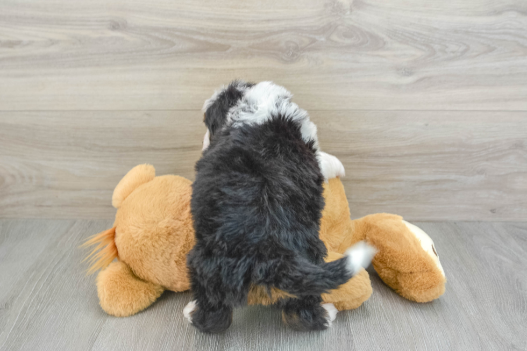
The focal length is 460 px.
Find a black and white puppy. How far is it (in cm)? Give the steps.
Position in the image: (263, 210)
Opposite edges: (254, 85), (289, 324)
Span in pixels = √((289 − 254)² + (324 − 85)²) = 242 px
Real span ≈ 28.4 cm
Depth = focal length × real span ÷ span in pixels = 460 × 28.4 ÷ 242 = 54.0 cm
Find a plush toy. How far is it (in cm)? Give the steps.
Position in the image: (172, 237)
Opposite edges: (86, 242), (439, 261)
Span in pixels = √((439 − 86)² + (261 − 242)²) = 354 px
Real span ≈ 51.2 cm
Depth = focal length × real span ÷ span in pixels = 460 × 51.2 ÷ 354 = 66.5 cm
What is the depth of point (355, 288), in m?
0.627
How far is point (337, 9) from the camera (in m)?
0.741
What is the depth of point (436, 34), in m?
0.755
